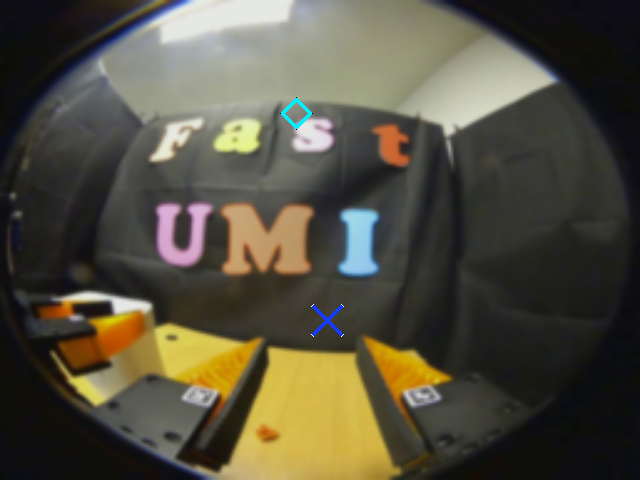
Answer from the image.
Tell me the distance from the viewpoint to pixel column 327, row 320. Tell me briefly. Roughly 844 millimetres.
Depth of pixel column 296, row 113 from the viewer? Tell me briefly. Its depth is about 1088 millimetres.
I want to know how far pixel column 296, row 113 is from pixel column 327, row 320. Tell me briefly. I'd say 1251 millimetres.
